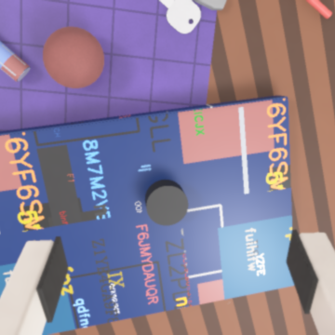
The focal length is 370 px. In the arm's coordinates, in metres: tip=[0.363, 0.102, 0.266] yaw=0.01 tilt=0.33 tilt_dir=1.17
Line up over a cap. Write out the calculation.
Cap: at (166, 202)
Spot straight below the gripper: (143, 142)
Error right in the image ≈ 0.014 m
Error up in the image ≈ -0.042 m
Image right, in the arm's axes = (cos(yaw), sin(yaw)) = (cos(0.01), sin(0.01)) = (1.000, 0.010)
Image up, in the arm's axes = (-sin(yaw), cos(yaw)) = (-0.010, 1.000)
Move = error right * image right + error up * image up = 0.014 * (1.000, 0.010) + (-0.042) * (-0.010, 1.000) = (0.014, -0.042) m
New position = tip + move = (0.363, 0.102) + (0.014, -0.042) = (0.377, 0.060) m
Distance to move = sqrt(0.014^2 + (-0.042)^2) = 0.044 m
Lined up before the move (within 0.02 m)? 0.044 >= 0.02, so no
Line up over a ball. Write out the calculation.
Ball: at (72, 57)
Spot straight below the gripper: (143, 142)
Error right in the image ≈ -0.041 m
Error up in the image ≈ 0.059 m
Image right, in the arm's axes = (cos(yaw), sin(yaw)) = (cos(0.01), sin(0.01)) = (1.000, 0.010)
Image up, in the arm's axes = (-sin(yaw), cos(yaw)) = (-0.010, 1.000)
Move = error right * image right + error up * image up = -0.041 * (1.000, 0.010) + 0.059 * (-0.010, 1.000) = (-0.042, 0.059) m
New position = tip + move = (0.363, 0.102) + (-0.042, 0.059) = (0.321, 0.161) m
Distance to move = sqrt((-0.042)^2 + 0.059^2) = 0.072 m
Lined up before the move (within 0.02 m)? 0.072 >= 0.02, so no
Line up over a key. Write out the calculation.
Key: at (181, 14)
Spot straight below the gripper: (143, 142)
Error right in the image ≈ 0.033 m
Error up in the image ≈ 0.090 m
Image right, in the arm's axes = (cos(yaw), sin(yaw)) = (cos(0.01), sin(0.01)) = (1.000, 0.010)
Image up, in the arm's axes = (-sin(yaw), cos(yaw)) = (-0.010, 1.000)
Move = error right * image right + error up * image up = 0.033 * (1.000, 0.010) + 0.090 * (-0.010, 1.000) = (0.032, 0.090) m
New position = tip + move = (0.363, 0.102) + (0.032, 0.090) = (0.395, 0.192) m
Distance to move = sqrt(0.032^2 + 0.090^2) = 0.096 m
Lined up before the move (within 0.02 m)? 0.096 >= 0.02, so no
